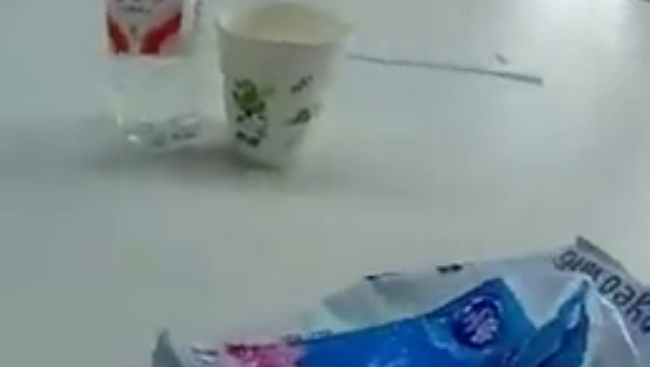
depth at the paper cup at (276, 46) (millimeters) = 250
breadth of the paper cup at (276, 46) (millimeters) = 56
